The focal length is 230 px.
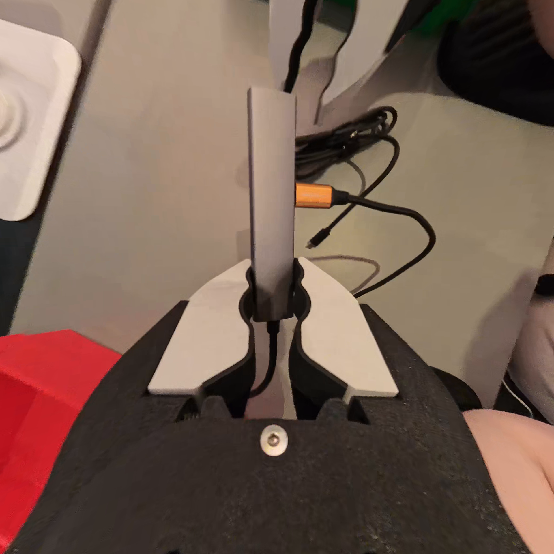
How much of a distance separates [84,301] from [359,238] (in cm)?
33.8

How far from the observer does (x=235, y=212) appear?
0.908 feet

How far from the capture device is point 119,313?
0.919ft

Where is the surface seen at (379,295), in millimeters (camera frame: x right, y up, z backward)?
(120, -22, -273)

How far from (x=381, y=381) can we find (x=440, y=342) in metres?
0.266

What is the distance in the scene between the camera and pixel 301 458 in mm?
47

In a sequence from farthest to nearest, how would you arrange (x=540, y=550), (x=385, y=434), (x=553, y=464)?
(x=553, y=464), (x=540, y=550), (x=385, y=434)

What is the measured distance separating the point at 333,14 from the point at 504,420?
46.8 cm

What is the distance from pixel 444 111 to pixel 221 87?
0.861ft

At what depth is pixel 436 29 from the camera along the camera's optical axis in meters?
0.266

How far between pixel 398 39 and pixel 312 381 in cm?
17.8

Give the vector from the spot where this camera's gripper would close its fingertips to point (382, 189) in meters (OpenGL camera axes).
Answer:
(0.125, 0.094, -0.128)

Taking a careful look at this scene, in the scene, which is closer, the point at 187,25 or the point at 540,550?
the point at 540,550

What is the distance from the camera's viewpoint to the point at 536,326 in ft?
1.069

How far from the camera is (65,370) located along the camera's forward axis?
20.7 centimetres

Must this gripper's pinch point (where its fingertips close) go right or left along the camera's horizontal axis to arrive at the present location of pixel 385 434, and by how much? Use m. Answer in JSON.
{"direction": "right", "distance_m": 0.025}

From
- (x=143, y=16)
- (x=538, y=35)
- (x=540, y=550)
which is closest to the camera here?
(x=540, y=550)

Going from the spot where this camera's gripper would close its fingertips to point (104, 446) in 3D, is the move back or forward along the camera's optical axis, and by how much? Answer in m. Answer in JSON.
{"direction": "back", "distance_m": 0.093}

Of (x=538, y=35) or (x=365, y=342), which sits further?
(x=538, y=35)

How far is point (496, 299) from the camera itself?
26.9cm

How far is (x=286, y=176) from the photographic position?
0.107m

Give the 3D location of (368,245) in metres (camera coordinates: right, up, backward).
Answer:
(0.107, 0.037, -0.273)

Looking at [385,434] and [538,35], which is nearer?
[385,434]

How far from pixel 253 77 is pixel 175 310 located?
1.021ft

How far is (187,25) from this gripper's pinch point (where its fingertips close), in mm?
338

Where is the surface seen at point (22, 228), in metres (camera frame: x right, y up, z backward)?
(-0.309, 0.059, -0.282)

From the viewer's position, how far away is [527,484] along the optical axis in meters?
0.176
